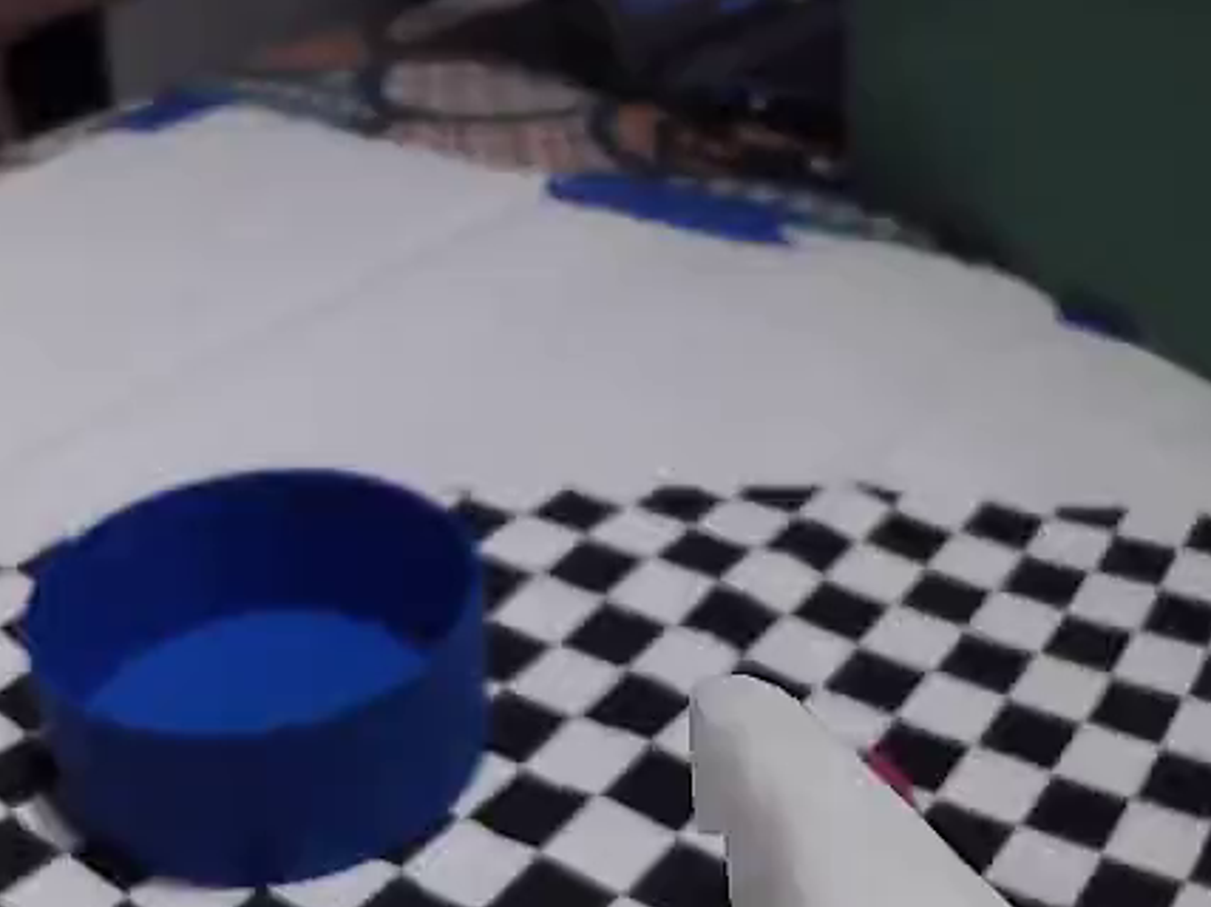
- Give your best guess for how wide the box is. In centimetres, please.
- approximately 9.4 cm
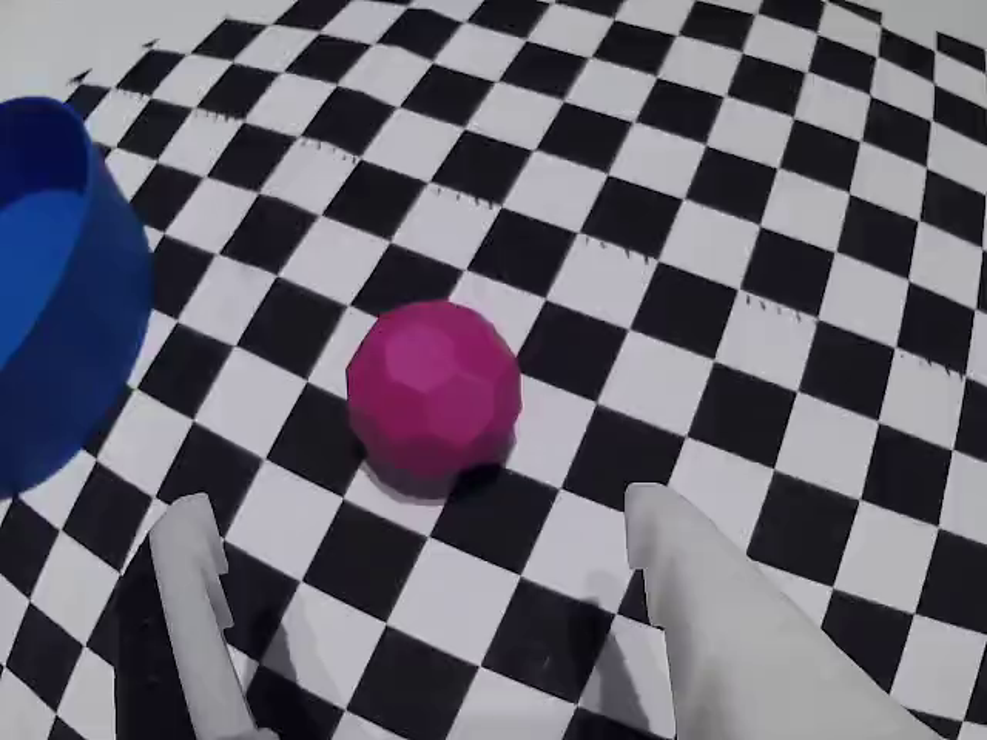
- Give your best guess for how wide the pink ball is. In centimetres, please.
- approximately 3.3 cm
